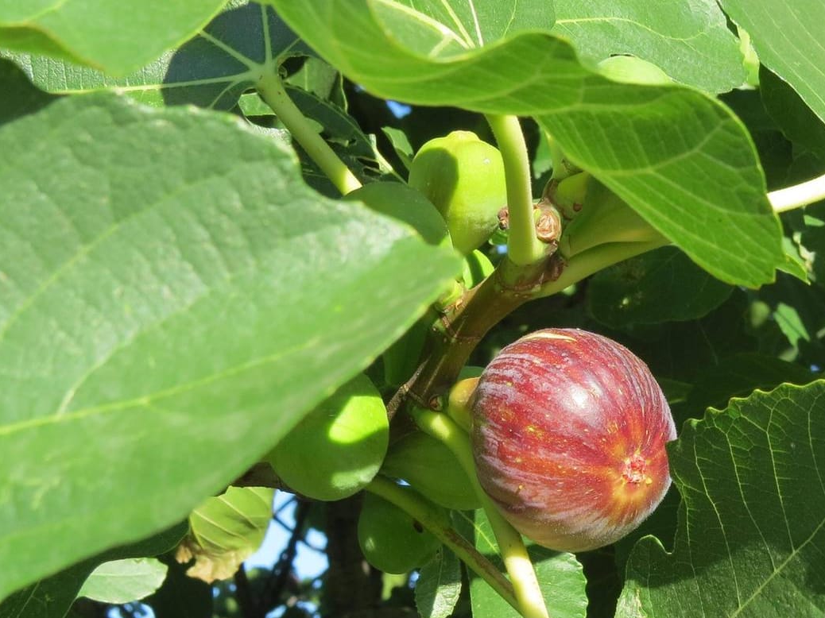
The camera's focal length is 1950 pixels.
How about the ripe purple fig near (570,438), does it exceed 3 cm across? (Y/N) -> Y
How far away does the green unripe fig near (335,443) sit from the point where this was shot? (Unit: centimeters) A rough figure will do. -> 41
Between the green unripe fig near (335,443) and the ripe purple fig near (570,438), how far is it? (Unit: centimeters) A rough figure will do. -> 5
